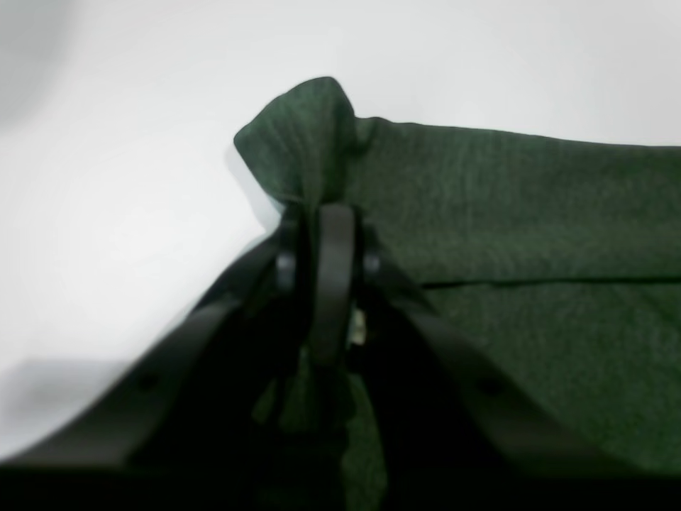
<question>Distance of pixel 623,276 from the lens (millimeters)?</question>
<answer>155 millimeters</answer>
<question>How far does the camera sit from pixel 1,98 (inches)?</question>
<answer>4.6 inches</answer>
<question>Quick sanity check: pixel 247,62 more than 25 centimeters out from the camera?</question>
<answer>No</answer>
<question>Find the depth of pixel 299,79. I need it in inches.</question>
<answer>5.6 inches</answer>
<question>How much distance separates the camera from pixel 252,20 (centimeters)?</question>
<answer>14.2 centimeters</answer>
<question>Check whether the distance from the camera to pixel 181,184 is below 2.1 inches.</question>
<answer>No</answer>
